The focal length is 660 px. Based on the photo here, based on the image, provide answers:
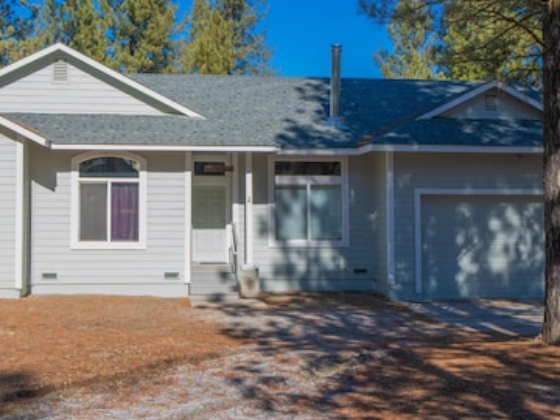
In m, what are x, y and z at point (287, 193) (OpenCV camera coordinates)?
(0.13, -0.33, 13.48)

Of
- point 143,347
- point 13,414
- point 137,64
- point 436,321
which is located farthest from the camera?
point 137,64

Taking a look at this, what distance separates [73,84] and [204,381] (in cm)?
950

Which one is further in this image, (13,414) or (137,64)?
(137,64)

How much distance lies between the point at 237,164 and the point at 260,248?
179cm

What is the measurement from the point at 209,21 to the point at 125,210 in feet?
71.1

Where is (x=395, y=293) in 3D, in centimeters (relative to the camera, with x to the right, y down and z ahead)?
(215, 157, 1256)

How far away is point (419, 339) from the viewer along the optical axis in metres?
8.47

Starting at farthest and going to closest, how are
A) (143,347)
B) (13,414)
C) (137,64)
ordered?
1. (137,64)
2. (143,347)
3. (13,414)

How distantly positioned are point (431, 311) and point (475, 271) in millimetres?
2315

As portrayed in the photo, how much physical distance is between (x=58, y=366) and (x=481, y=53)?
7324mm

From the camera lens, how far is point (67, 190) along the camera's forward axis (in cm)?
1233

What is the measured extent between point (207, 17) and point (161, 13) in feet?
13.3

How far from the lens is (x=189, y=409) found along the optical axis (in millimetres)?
5043

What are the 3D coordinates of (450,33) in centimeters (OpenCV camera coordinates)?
(231, -242, 931)

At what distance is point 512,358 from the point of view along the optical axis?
732 centimetres

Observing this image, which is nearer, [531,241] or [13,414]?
[13,414]

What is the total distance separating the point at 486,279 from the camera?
43.0ft

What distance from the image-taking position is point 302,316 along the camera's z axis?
407 inches

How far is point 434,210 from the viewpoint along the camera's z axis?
13.0 meters

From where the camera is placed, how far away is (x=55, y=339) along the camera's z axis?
7.68m

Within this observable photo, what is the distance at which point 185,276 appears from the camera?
41.1ft

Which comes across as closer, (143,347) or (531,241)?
(143,347)
